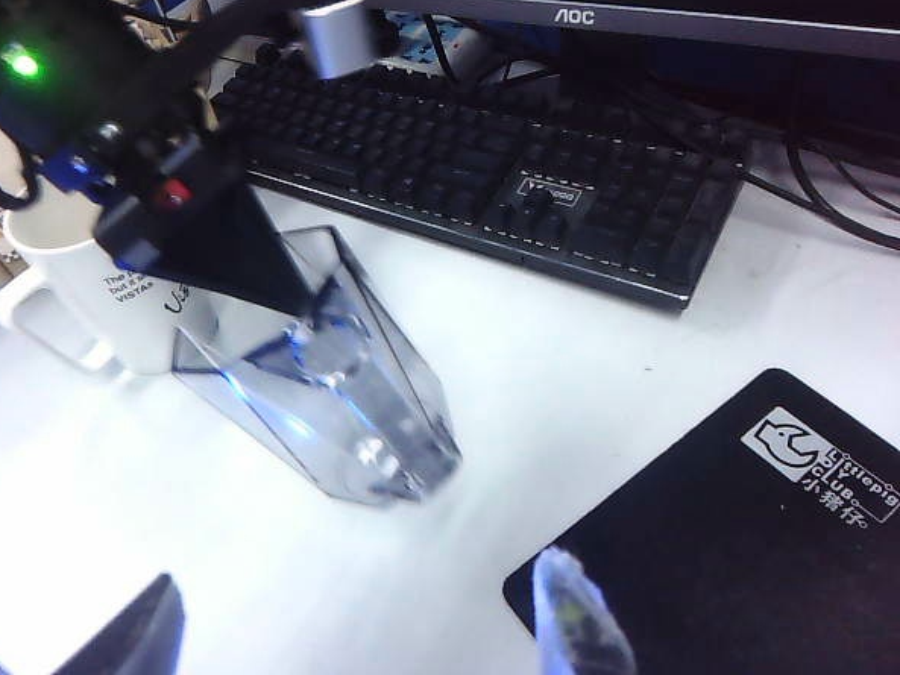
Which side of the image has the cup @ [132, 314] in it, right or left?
left
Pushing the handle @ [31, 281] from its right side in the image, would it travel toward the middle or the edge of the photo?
the edge
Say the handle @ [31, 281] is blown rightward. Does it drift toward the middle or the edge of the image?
the middle
